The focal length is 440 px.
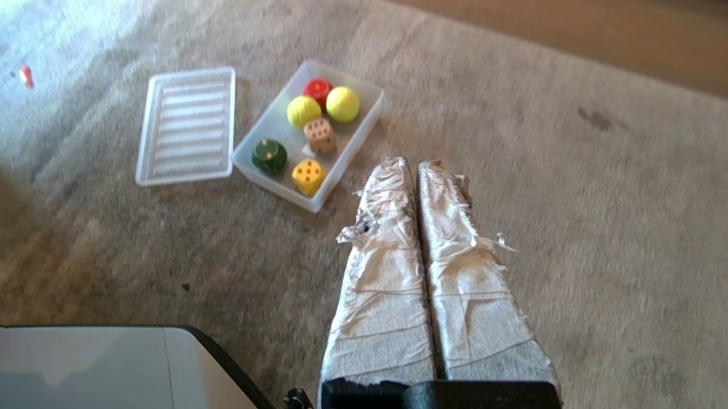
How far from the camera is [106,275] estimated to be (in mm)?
801

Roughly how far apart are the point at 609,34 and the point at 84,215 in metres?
1.204

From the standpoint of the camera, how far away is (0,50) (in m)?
1.055

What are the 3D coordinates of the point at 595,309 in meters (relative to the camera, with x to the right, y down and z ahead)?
(0.394, 0.180, 0.732)

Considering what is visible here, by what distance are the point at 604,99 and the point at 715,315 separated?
0.467m

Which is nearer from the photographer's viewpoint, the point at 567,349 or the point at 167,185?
the point at 567,349

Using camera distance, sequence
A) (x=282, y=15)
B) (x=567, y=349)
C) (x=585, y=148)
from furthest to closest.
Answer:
(x=282, y=15) → (x=585, y=148) → (x=567, y=349)

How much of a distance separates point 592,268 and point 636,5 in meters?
0.716

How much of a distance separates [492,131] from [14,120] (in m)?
1.028

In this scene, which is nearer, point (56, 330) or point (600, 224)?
point (56, 330)

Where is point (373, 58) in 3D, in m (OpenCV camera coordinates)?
(0.021, -0.333, 0.995)

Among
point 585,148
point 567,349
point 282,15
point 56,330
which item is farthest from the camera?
point 282,15

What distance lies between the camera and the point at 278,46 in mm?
1023

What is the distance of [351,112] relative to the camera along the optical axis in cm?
88.1

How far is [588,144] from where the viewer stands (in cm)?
87.5

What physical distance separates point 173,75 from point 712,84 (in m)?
1.201

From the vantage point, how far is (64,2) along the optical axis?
112.0 cm

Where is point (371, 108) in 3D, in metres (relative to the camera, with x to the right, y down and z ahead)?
(0.015, -0.200, 0.907)

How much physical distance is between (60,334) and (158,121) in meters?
0.556

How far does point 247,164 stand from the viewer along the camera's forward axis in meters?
0.875

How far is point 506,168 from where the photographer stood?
857mm

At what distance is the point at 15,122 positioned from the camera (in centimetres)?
95.9

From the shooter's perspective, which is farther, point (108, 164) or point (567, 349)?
point (108, 164)
